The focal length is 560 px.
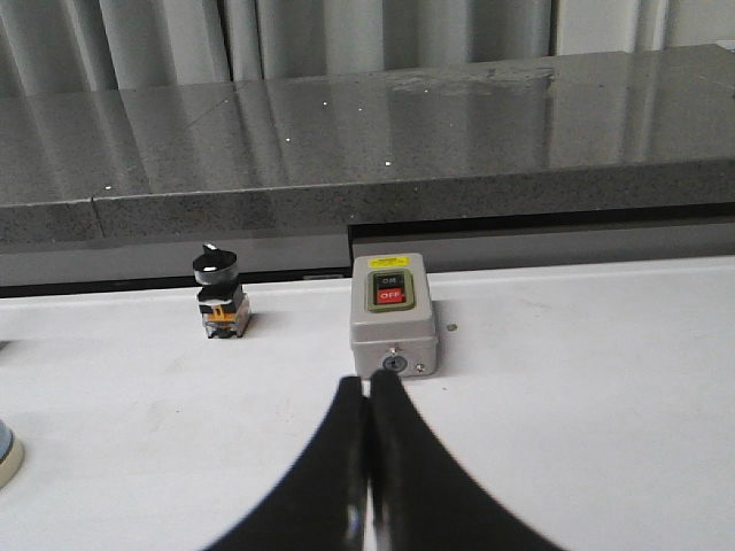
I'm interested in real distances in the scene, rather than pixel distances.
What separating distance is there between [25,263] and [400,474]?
550 millimetres

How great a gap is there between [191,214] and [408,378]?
0.782ft

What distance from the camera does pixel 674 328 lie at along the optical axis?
405 mm

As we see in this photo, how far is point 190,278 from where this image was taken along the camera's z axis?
0.524m

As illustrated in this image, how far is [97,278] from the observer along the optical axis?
1.731ft

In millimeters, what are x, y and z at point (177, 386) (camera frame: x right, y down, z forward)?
(-138, 87, 401)

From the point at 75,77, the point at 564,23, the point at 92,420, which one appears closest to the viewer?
the point at 92,420

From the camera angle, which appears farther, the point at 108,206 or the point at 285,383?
the point at 108,206

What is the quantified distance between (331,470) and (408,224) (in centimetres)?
42.8

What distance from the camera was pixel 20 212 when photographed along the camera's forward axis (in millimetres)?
486

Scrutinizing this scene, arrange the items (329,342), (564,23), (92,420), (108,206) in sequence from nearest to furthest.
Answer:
(92,420) < (329,342) < (108,206) < (564,23)

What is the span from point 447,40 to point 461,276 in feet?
1.797

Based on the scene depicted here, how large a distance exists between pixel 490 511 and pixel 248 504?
0.272 meters

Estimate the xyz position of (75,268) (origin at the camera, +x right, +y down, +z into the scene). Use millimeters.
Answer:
(-274, 4, 523)

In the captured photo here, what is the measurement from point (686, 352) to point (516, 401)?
12.6cm

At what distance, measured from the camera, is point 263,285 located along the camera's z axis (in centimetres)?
51.7

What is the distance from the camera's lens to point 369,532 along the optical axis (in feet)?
0.298

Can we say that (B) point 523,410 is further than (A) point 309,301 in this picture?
No

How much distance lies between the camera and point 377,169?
49.5 cm

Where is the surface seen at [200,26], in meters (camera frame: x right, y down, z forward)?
(-0.272, -0.375, 0.898)

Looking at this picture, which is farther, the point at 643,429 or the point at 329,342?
the point at 329,342

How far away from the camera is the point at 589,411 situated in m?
0.341

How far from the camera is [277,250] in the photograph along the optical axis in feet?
1.672
